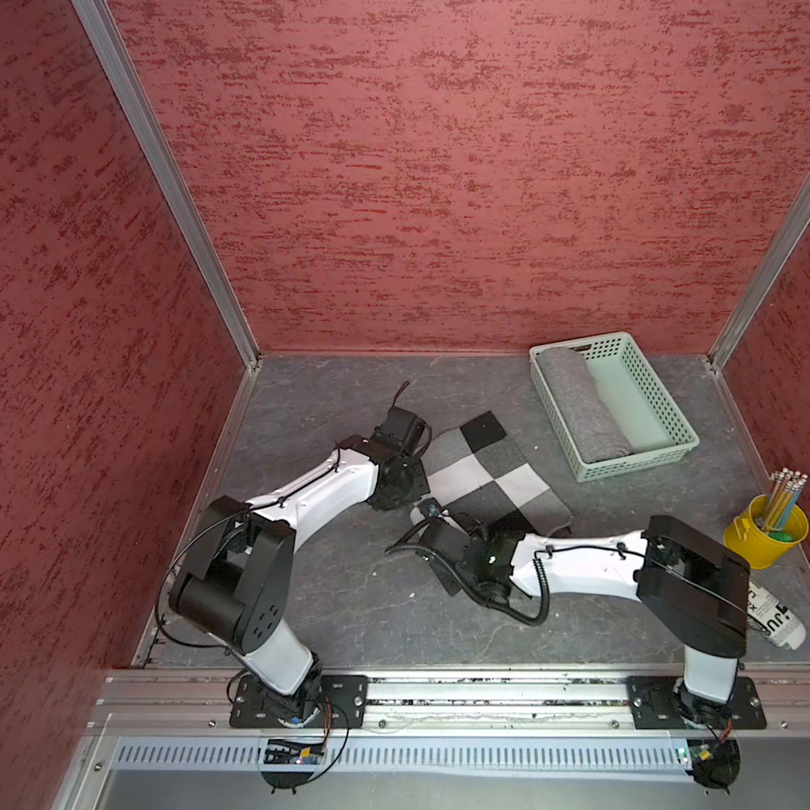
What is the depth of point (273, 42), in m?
0.748
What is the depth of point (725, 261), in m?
1.062
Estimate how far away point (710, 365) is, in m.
1.261
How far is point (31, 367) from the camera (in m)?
0.633
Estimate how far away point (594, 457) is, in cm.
95.3
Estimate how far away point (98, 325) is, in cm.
75.1
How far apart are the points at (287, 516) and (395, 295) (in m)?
0.728
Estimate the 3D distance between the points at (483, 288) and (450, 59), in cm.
44.8
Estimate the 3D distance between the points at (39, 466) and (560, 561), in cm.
68.2
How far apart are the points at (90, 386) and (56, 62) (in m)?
0.447
